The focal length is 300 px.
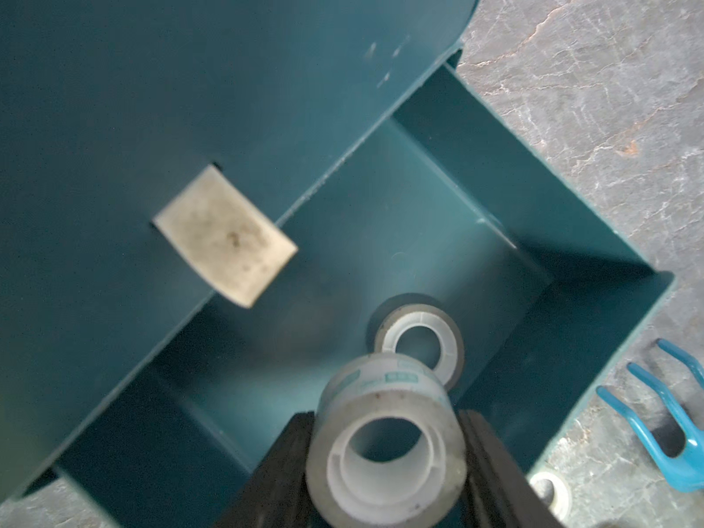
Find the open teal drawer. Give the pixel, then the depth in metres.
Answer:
[570,218], 0.122 metres

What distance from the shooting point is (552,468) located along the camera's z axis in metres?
0.217

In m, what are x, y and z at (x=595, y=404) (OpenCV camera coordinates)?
(0.196, 0.105, 0.220)

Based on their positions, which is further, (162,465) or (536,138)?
(536,138)

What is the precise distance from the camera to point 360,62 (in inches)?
2.73

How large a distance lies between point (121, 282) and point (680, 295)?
363 mm

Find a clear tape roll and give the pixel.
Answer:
(409,383)

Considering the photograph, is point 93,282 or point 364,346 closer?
point 93,282

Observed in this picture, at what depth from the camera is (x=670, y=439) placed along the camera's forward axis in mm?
214

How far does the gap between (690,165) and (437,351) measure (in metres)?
0.294

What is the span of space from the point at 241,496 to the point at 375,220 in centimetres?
14.9

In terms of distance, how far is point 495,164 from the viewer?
5.42 inches

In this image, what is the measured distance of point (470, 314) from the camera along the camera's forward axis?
181 millimetres

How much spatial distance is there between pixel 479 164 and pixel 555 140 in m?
0.158

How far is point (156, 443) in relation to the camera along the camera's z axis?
13.6 cm

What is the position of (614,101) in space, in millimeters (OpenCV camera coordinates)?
(239, -138, 245)

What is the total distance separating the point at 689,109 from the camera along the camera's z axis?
241 millimetres

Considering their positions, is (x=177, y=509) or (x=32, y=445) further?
(x=177, y=509)

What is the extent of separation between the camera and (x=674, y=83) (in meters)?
0.244
